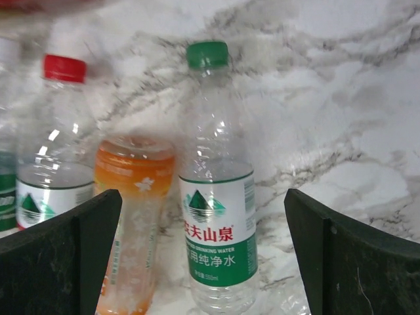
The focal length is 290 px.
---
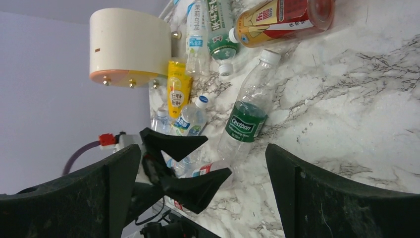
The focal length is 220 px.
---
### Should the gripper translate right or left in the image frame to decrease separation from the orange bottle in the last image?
right

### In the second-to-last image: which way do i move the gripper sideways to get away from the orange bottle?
right

